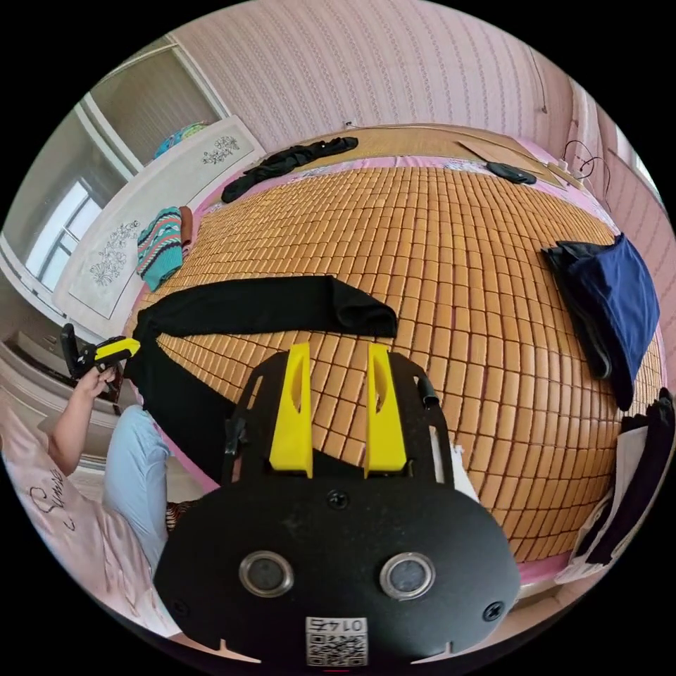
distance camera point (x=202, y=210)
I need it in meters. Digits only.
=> 0.880
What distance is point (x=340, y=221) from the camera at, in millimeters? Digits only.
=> 364
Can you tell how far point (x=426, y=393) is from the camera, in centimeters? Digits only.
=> 7.9
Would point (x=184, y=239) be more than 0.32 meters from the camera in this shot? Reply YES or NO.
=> YES
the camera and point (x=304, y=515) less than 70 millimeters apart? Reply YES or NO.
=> YES
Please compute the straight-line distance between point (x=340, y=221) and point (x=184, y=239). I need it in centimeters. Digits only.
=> 65.4
